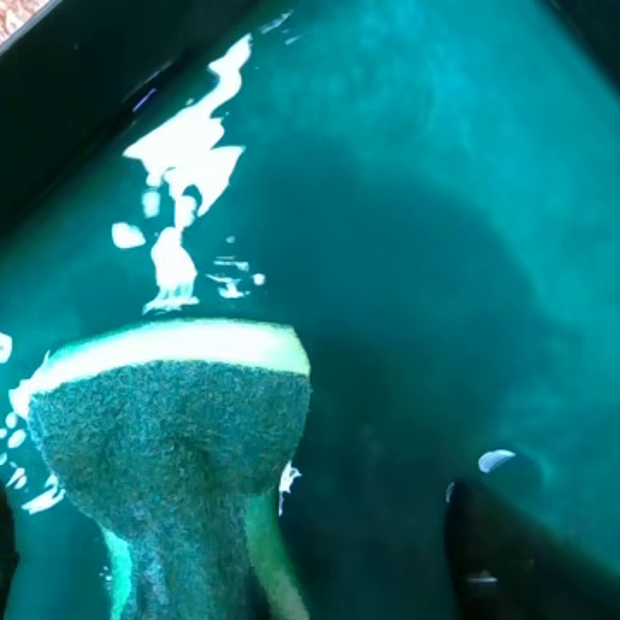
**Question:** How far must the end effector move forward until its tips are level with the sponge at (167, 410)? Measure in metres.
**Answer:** 0.017 metres

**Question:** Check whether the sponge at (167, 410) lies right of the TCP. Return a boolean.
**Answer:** false

